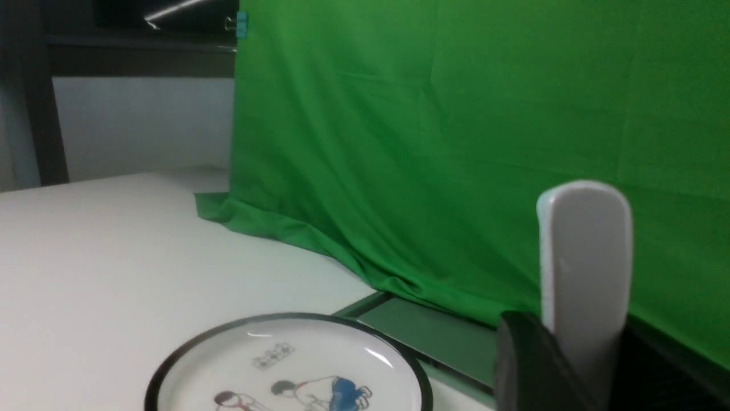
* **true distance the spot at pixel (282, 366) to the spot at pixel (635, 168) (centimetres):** 33
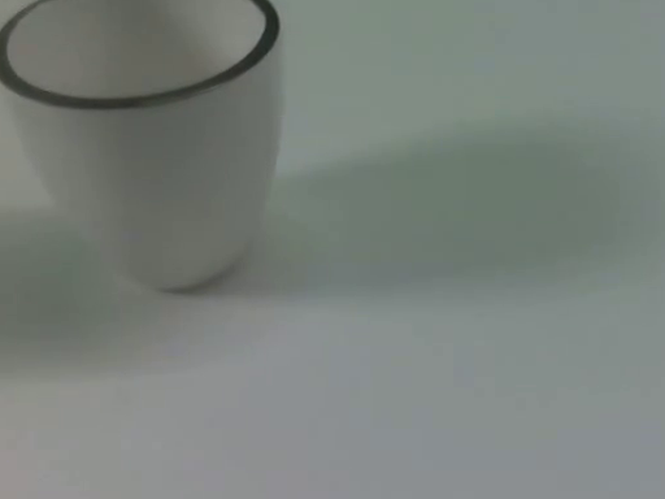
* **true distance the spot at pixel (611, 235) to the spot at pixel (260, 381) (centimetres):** 12
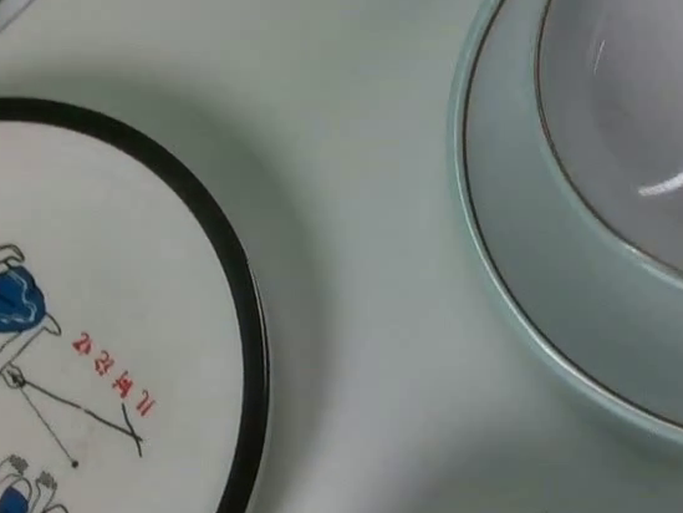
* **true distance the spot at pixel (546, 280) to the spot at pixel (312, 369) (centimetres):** 8
